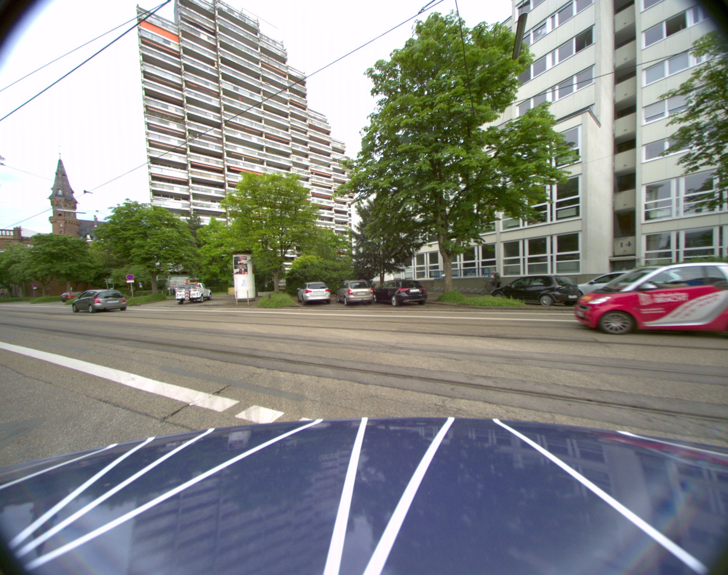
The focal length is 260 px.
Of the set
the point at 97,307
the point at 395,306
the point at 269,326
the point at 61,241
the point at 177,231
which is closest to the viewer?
the point at 269,326

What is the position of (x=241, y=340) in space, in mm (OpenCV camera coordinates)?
(-3489, 1401, 7197)

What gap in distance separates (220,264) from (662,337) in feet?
144

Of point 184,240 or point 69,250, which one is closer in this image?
point 184,240

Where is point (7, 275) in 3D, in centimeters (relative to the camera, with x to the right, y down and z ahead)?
(-6808, -274, 4863)

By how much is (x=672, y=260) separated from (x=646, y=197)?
505 centimetres

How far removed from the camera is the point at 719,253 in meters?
16.8

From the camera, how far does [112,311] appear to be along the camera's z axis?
19128mm

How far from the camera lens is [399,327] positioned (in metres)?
8.16

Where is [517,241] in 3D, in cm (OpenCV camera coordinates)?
(1189, -386, 2000)

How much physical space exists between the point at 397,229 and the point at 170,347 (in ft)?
42.6

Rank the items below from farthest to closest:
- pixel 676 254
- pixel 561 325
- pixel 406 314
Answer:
pixel 676 254
pixel 406 314
pixel 561 325

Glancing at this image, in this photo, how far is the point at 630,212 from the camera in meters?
25.3

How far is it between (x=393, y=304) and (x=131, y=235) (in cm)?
2873

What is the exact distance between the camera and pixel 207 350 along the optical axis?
618 cm

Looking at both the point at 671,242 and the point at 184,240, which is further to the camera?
the point at 184,240

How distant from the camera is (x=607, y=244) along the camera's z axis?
19.9 m

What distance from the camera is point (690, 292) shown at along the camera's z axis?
542cm

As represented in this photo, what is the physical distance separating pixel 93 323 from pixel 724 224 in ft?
121

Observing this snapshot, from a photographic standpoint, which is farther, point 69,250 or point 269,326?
point 69,250

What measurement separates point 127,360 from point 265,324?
454 centimetres

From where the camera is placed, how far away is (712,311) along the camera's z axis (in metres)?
4.84

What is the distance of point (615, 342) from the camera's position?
18.2 feet
